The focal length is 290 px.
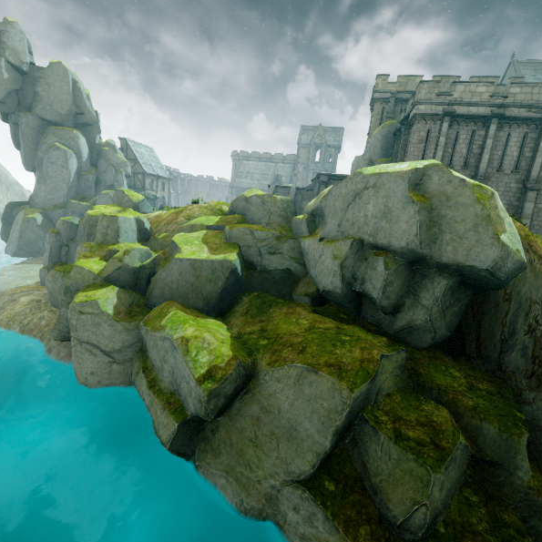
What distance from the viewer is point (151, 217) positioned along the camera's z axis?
2432cm

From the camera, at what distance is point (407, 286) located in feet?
34.5

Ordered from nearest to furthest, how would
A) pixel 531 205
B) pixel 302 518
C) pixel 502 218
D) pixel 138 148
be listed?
pixel 302 518 → pixel 502 218 → pixel 531 205 → pixel 138 148

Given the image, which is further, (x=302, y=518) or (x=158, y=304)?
(x=158, y=304)

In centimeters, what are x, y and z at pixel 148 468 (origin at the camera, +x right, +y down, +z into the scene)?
(-478, 769, 1116)

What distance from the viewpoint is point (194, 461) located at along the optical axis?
10.0 metres

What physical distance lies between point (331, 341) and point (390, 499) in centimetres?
436

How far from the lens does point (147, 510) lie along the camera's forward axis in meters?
9.47

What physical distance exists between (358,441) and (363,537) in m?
2.10

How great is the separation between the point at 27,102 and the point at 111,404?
1788 inches

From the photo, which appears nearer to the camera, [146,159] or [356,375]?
[356,375]

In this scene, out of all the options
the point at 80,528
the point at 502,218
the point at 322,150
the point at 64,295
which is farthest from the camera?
the point at 322,150

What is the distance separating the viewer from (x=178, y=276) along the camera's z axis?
14.3 meters

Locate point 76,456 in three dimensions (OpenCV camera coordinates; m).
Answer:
(-7.55, 7.24, 11.21)

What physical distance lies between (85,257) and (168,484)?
12483 millimetres

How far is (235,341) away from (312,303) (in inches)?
169

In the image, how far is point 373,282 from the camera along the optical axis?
10758 millimetres

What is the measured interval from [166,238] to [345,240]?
12124 mm

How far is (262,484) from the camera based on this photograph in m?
8.36

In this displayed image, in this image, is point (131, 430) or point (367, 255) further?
point (131, 430)

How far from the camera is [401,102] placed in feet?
104

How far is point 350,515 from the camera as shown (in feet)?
23.9

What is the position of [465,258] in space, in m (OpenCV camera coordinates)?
(5.95, -0.38, 8.90)
